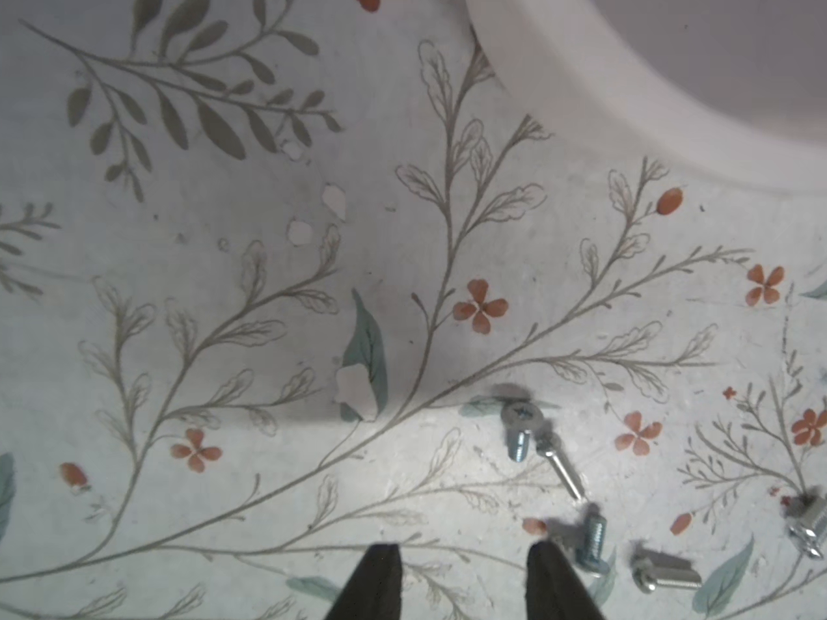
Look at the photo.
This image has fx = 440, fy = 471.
The pin-like screw at <811, 523> lies roughly 12.4 cm from the fingertips.
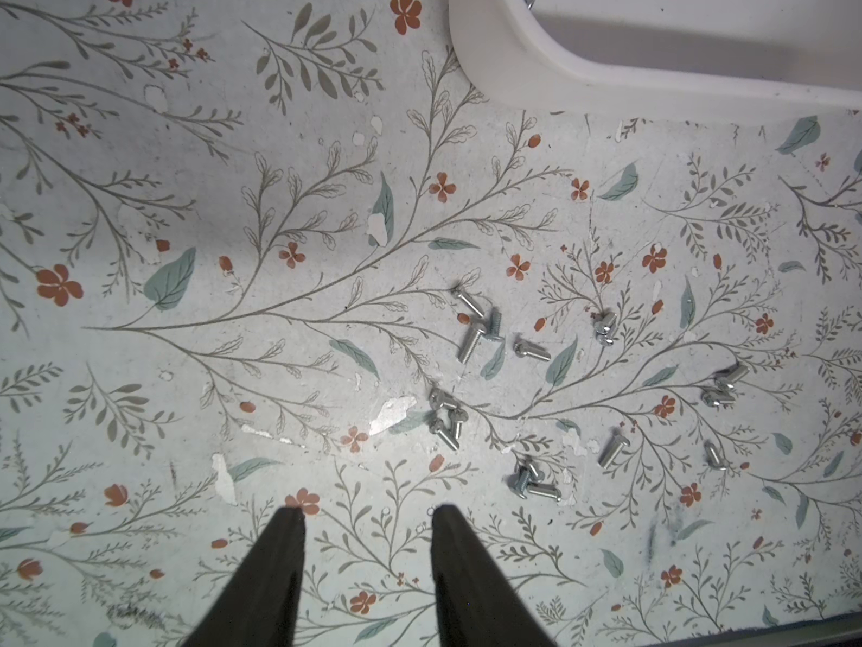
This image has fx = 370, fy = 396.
The pin-like screw at <477, 331> lies roughly 13.3 cm from the fingertips.
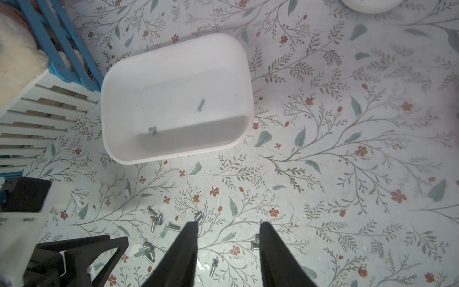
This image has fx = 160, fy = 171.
The screw at <174, 227> lies roughly 23.6 cm from the fingertips.
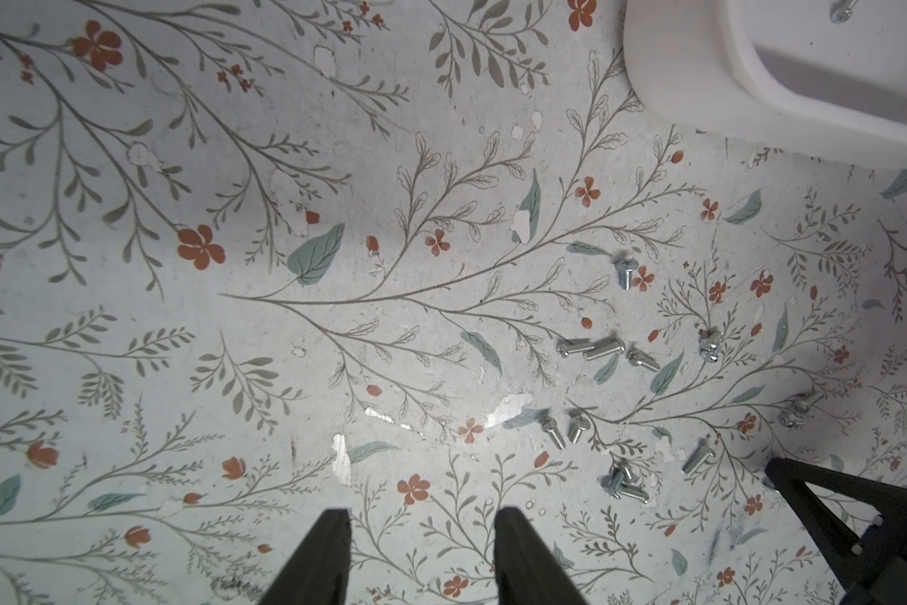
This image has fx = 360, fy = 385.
The pin-like screw at <703, 456> lies roughly 24.3 cm from the fingertips.
